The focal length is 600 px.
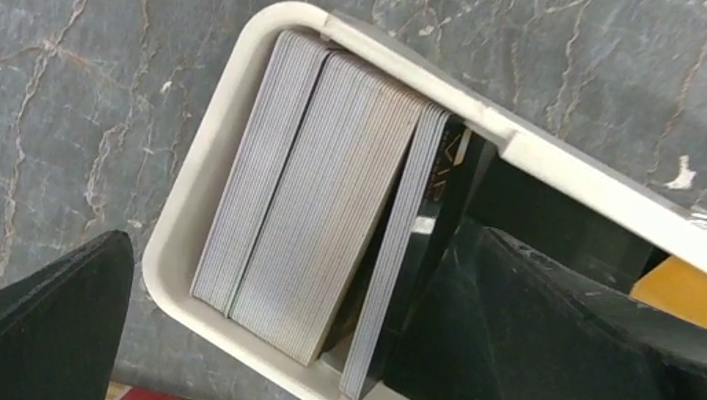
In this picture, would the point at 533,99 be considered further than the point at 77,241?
No

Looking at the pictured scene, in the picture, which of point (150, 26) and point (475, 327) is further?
point (150, 26)

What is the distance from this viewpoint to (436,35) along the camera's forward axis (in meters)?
0.195

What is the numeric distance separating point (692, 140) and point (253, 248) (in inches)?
5.40

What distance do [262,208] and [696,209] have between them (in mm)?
136

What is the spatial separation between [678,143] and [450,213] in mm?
75

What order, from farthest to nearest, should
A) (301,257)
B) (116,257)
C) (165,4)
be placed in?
(165,4), (301,257), (116,257)

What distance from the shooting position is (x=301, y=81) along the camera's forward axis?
15.2cm

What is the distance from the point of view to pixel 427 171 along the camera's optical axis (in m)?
0.150

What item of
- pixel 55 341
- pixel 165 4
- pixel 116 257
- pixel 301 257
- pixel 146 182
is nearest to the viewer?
pixel 55 341

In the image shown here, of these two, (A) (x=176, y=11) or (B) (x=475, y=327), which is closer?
(B) (x=475, y=327)

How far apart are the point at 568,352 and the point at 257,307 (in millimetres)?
97

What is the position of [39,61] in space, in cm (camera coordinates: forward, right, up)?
(22.8, -12.7, 5.6)

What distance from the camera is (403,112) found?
149 mm

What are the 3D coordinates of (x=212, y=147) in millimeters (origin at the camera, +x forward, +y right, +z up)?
(161, -39, 14)

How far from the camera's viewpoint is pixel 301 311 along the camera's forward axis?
0.171 metres

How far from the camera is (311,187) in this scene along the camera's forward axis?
0.524 feet

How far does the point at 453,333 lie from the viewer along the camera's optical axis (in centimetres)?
18.7

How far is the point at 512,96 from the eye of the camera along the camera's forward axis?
0.195 metres

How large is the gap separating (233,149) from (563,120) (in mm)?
106

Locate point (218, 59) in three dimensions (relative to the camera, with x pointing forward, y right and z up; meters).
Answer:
(0.212, -0.050, 0.051)

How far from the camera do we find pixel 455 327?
187 mm

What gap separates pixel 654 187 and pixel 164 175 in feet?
0.568
